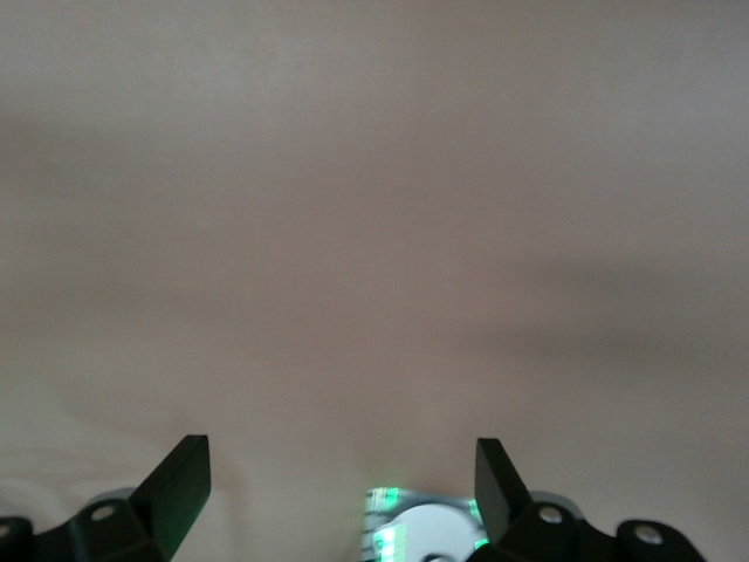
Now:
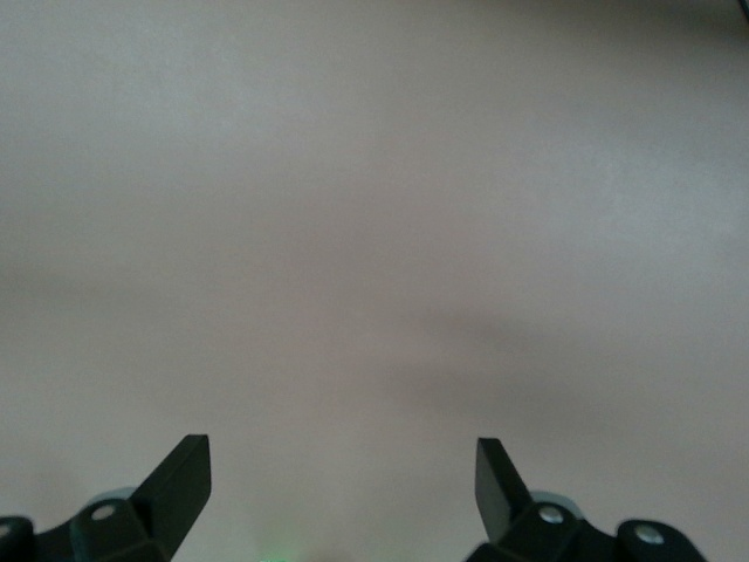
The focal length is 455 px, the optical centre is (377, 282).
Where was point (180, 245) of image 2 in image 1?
[251, 202]
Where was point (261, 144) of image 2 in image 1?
[308, 91]
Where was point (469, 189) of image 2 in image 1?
[525, 96]
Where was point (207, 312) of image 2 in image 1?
[285, 262]
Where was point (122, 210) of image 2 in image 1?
[195, 178]
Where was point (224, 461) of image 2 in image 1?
[321, 400]
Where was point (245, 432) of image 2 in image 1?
[335, 371]
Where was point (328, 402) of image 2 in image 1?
[409, 335]
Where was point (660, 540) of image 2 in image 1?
on the gripper
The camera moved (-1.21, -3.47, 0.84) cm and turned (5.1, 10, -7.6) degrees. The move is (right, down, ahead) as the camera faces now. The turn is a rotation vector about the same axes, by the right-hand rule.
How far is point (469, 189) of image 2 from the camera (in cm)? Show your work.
Same point in image 1: (525, 96)
Lens distortion: small
With the camera's turn undone = (525, 96) rotated by (-5.1, -10, 7.6) degrees = (457, 163)
Parallax in y = 163 - 189 = -26 px
Pixels from centre = 163 - 282 = -119 px
Depth = (focal length × move down - pixels from centre × move ahead) / parallax = (455 × (-3.47) - (-119) × 0.84) / (-26) = (-1578.85 - (-99.96)) / (-26) = -1478.89 / (-26) = 56.9 cm
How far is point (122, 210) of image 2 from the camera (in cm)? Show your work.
Same point in image 1: (195, 178)
Lens distortion: small
With the camera's turn undone = (195, 178) rotated by (-5.1, -10, 7.6) degrees = (114, 183)
Parallax in y = 183 - 210 = -27 px
Pixels from centre = 183 - 282 = -99 px
Depth = (focal length × move down - pixels from centre × move ahead) / parallax = (455 × (-3.47) - (-99) × 0.84) / (-27) = (-1578.85 - (-83.16)) / (-27) = -1495.69 / (-27) = 55.4 cm
